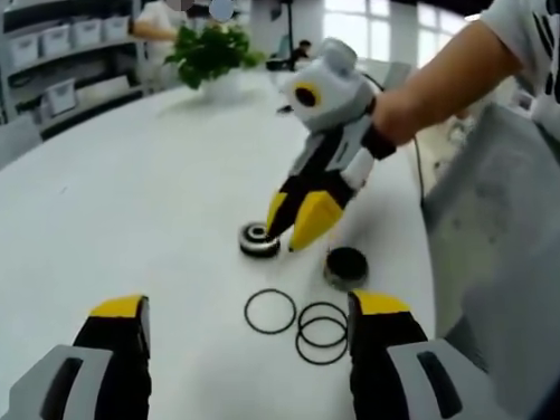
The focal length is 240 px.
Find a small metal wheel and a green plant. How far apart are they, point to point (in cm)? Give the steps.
Small metal wheel: at (254, 242), depth: about 22.7 cm
Green plant: at (207, 55), depth: about 70.8 cm
Gap in the image plane: about 52.1 cm
Depth gap = 70.8 - 22.7 = 48.1 cm
Total distance = sqrt(gap in the image plane^2 + depth gap^2) = sqrt(52.1^2 + 48.1^2) = 70.9 cm
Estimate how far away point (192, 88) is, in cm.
79.0
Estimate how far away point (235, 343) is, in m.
0.158
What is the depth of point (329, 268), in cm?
19.6
